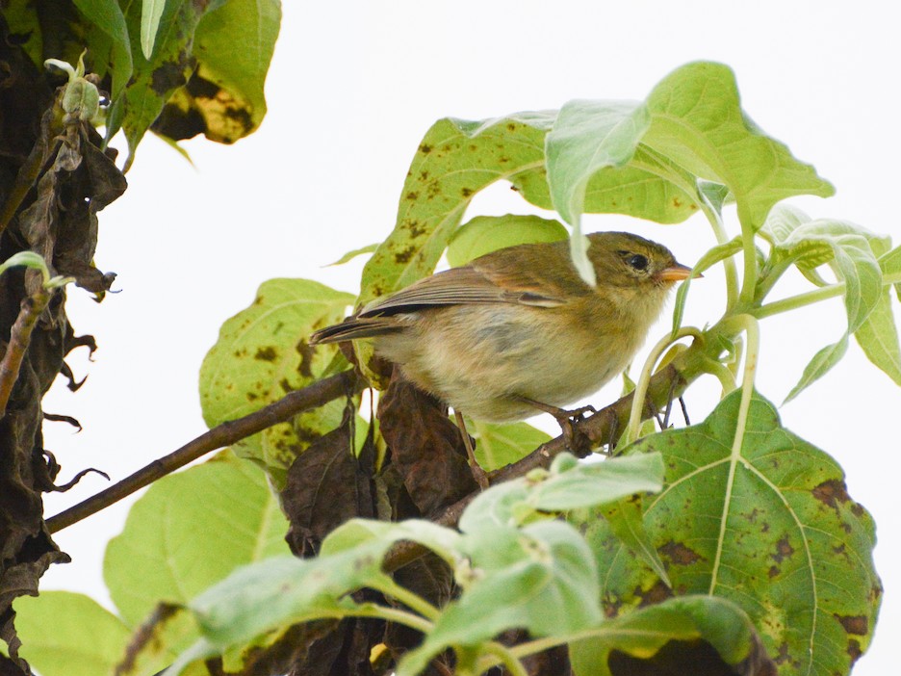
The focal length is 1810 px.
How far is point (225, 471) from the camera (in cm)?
51.0
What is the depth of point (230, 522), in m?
0.510
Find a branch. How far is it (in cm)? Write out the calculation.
Pixel: (212, 444)
Endpoints: (47, 525), (357, 375)
Span in the image = √((357 - 47)² + (525 - 375)²) = 344 px
Actual span ≈ 8.7 cm
Distance from the camera = focal length · actual span / span in the image = 1810 · 8.7 / 344 = 45.8 cm
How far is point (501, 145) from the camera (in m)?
0.456
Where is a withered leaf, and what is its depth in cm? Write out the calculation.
Pixel: (327, 488)
Endpoints: (296, 555), (352, 411)
Span in the image = √((352 - 296)² + (555 - 411)²) = 155 px
Actual span ≈ 3.9 cm
Distance from the camera = focal length · actual span / span in the image = 1810 · 3.9 / 155 = 45.5 cm
